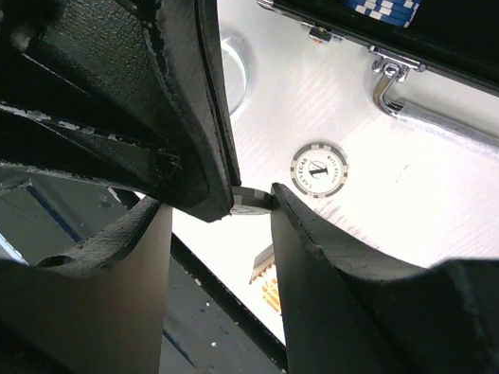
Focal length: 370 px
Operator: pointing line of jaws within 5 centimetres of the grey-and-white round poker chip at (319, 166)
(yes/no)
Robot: no
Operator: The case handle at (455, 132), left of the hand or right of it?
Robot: right
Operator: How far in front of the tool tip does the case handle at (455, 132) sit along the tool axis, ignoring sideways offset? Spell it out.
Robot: seven centimetres
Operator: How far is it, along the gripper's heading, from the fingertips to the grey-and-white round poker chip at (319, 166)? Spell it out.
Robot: eight centimetres
